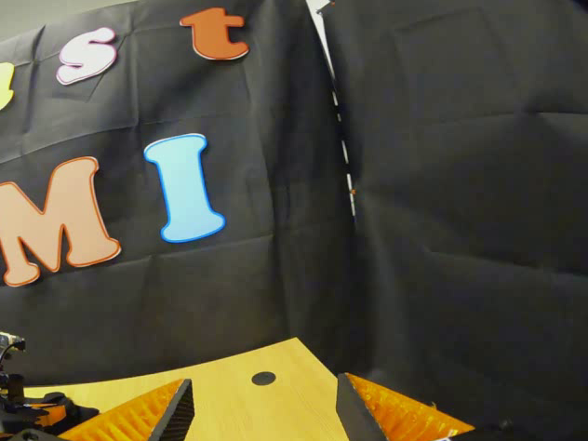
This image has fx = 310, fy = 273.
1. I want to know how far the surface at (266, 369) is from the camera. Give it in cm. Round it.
It's roughly 70 cm from the lens.
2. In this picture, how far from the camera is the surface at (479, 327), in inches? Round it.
I'd say 24 in.
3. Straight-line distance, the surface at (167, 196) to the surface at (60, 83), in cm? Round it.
They're about 51 cm apart.
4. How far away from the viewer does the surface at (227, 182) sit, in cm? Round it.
Estimated at 78 cm.
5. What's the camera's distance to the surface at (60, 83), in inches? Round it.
Somewhere near 23 in.
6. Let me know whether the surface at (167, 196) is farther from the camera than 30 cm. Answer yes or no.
yes
